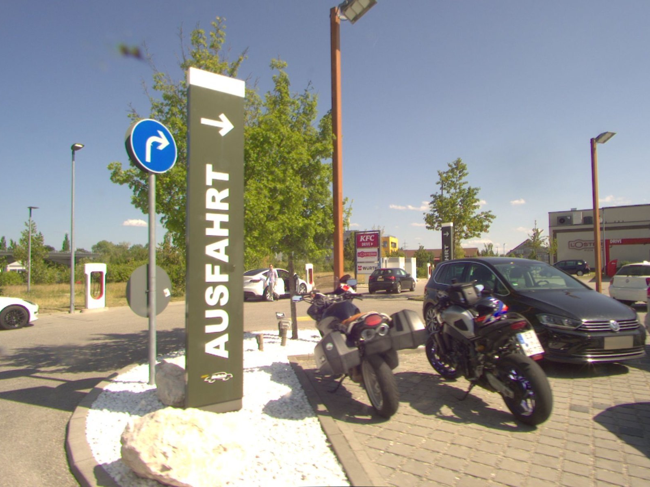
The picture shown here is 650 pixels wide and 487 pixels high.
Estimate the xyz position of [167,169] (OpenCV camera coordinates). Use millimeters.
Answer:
(-1894, -856, 4951)

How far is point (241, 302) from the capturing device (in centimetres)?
377

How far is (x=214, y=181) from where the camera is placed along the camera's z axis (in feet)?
12.2

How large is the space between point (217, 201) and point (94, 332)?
26.1ft

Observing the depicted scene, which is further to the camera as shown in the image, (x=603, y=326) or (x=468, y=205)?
(x=468, y=205)

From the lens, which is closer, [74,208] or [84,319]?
[84,319]

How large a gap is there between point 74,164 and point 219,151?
14920 millimetres

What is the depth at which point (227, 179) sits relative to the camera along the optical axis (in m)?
3.80

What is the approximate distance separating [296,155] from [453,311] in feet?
10.2

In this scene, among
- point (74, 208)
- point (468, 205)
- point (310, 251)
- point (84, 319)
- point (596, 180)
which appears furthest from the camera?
point (468, 205)

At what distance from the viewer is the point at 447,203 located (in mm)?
17908

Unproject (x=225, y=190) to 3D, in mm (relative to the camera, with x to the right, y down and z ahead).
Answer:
(-921, -469, 3762)

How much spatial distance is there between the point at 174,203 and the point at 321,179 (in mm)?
3080

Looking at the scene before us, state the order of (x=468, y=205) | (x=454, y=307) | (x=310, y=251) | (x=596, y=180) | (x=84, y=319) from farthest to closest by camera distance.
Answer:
(x=468, y=205) > (x=596, y=180) > (x=84, y=319) > (x=310, y=251) > (x=454, y=307)

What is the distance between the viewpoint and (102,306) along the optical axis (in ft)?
53.4

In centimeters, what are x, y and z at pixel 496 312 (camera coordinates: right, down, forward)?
(168, 65, 381)

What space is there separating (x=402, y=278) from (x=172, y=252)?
3198 cm

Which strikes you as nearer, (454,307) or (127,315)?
(454,307)

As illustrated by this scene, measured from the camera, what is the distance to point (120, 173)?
561cm

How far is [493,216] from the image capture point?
18013mm

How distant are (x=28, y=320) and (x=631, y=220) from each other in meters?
71.2

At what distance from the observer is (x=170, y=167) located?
16.4ft

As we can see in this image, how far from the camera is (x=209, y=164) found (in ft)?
12.2
